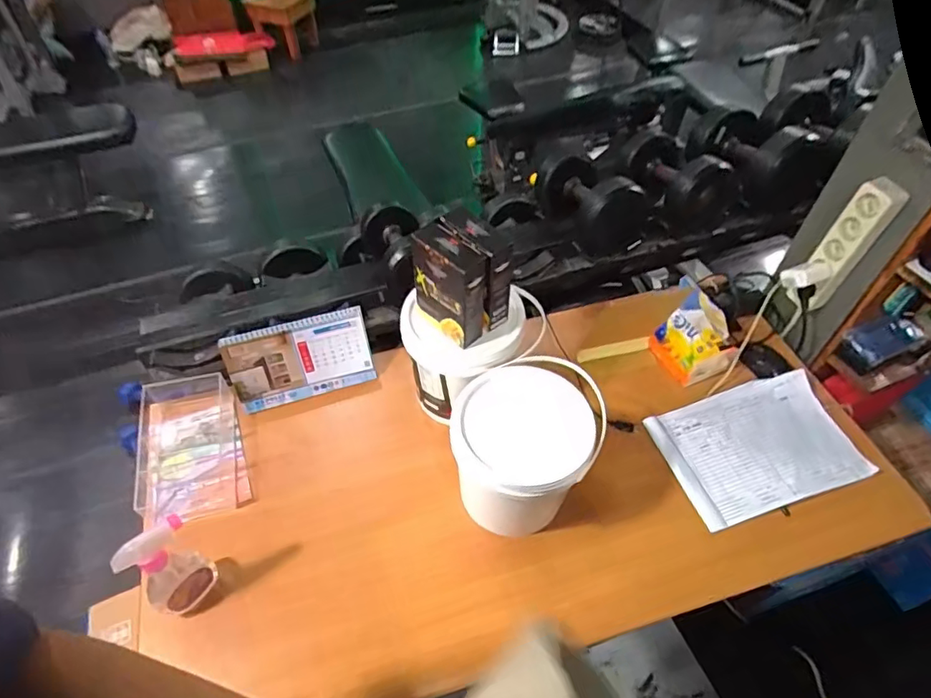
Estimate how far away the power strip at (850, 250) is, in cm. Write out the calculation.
Edge pixels: (896, 184), (792, 299)
Real span ≈ 28.3 cm
Apparent span = √((896 − 792)² + (299 − 184)²) = 155 px
Focal length ≈ 540 px
Depth = focal length × real span / apparent span = 540 × 28.3 / 155 = 98.6 cm
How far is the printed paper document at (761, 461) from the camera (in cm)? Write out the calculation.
Edge pixels: (644, 421), (878, 471)
Real span ≈ 42.6 cm
Apparent span = √((878 − 644)² + (471 − 421)²) = 239 px
Depth = focal length × real span / apparent span = 540 × 42.6 / 239 = 96.3 cm
